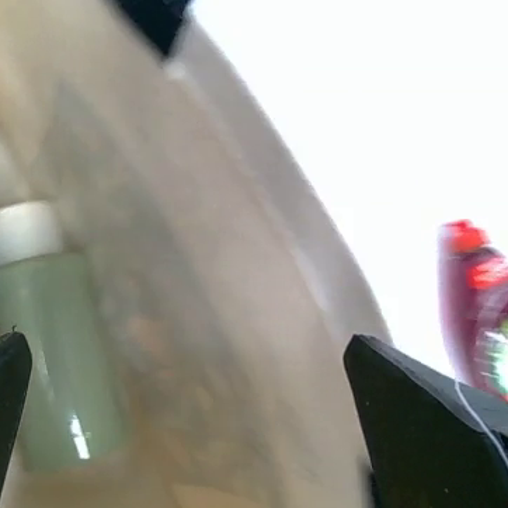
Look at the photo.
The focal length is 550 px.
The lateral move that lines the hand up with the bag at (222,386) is 13 mm right.
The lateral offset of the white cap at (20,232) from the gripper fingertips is 104 mm left.
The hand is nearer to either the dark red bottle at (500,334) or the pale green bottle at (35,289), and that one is the pale green bottle.
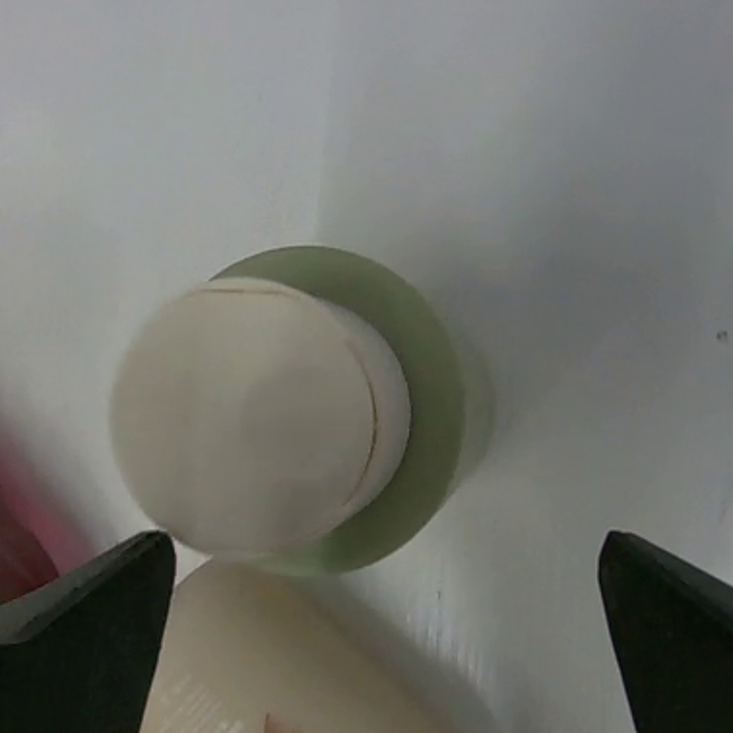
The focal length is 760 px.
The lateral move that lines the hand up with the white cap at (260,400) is 19 mm left.
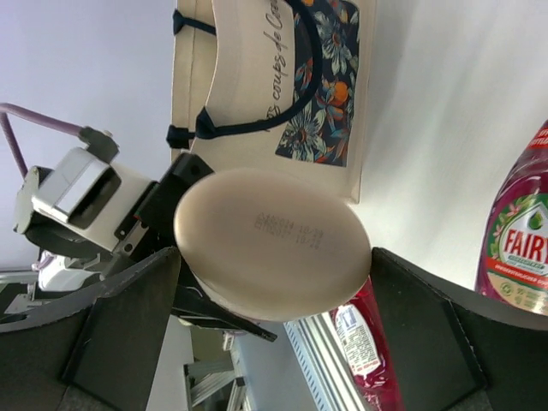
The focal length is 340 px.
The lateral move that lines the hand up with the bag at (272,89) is 3 mm left.
